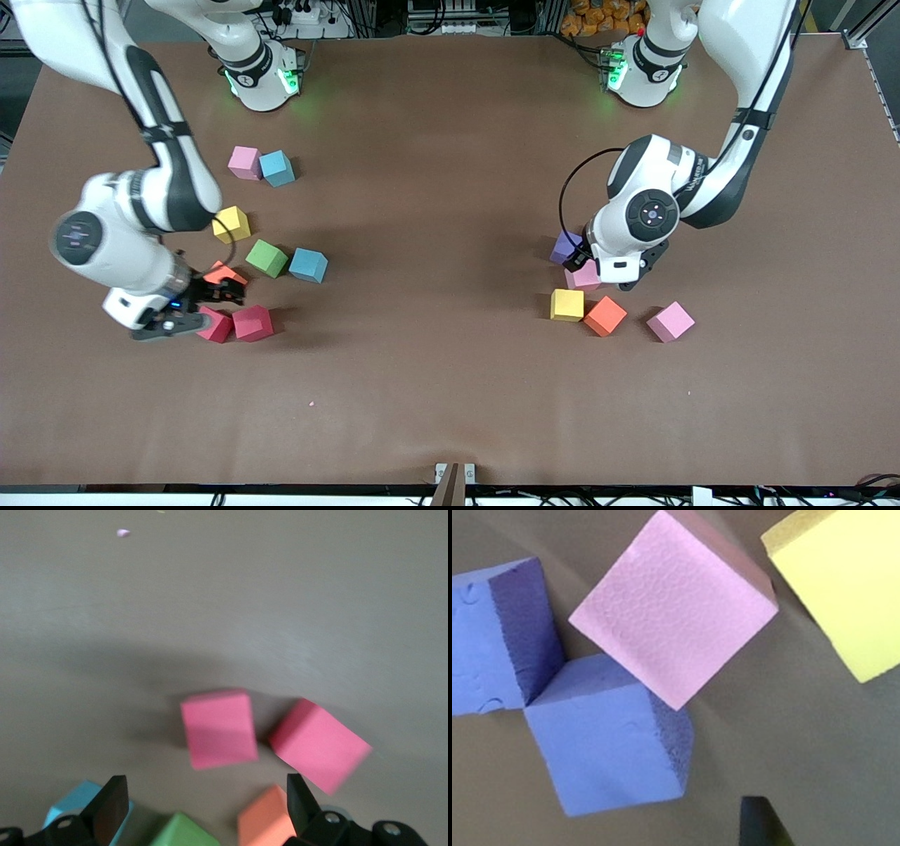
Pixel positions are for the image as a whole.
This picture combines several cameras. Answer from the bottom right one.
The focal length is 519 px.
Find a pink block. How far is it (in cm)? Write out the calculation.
Location: (675, 602)
Edge pixels: (619, 556), (735, 653)
Span in pixels = √((735 - 619)² + (653 - 556)²) = 151 px
Physical span ≈ 5.9 cm
Depth = focal length · physical span / span in pixels = 519 · 5.9 / 151 = 20.3 cm
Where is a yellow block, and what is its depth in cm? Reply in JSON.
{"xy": [884, 564], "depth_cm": 18.7}
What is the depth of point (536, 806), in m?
0.323
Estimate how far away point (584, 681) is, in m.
0.246
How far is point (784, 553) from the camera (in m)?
0.194
